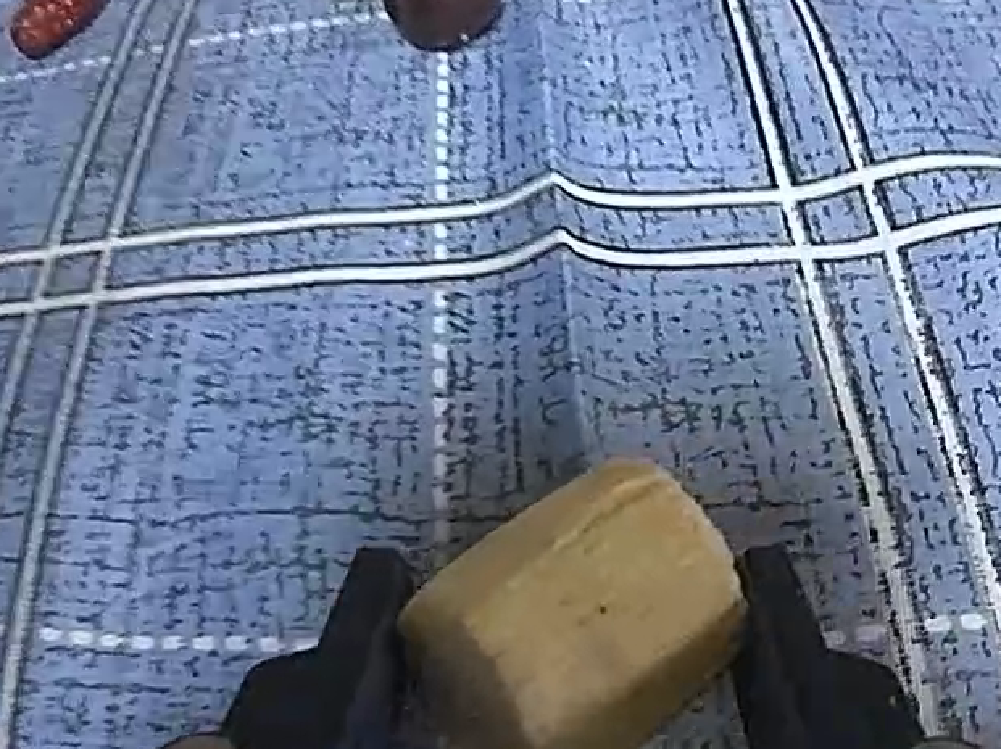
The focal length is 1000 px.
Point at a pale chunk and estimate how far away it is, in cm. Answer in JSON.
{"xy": [571, 628], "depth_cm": 9.6}
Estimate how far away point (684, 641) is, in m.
0.099
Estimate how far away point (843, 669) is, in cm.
8.8
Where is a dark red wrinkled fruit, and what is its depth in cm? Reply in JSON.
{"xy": [60, 4], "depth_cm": 24.0}
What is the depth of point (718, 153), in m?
0.193
